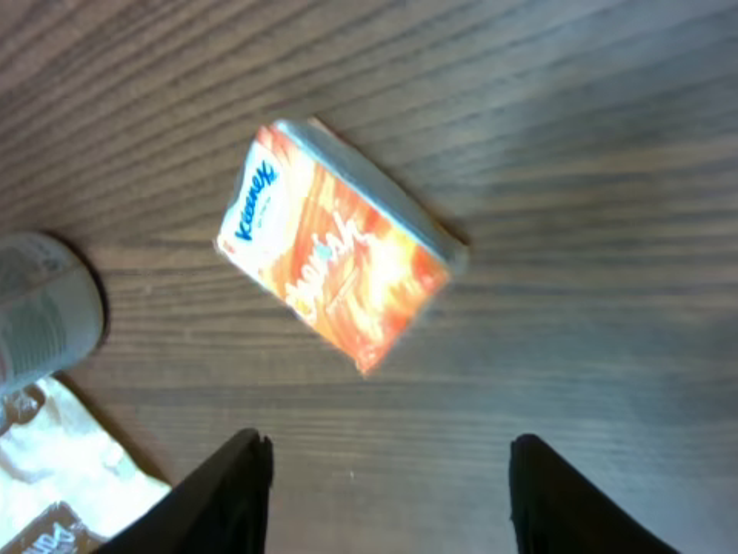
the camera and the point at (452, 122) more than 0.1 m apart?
Yep.

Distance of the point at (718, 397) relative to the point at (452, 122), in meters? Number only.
0.123

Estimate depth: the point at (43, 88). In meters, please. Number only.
0.222

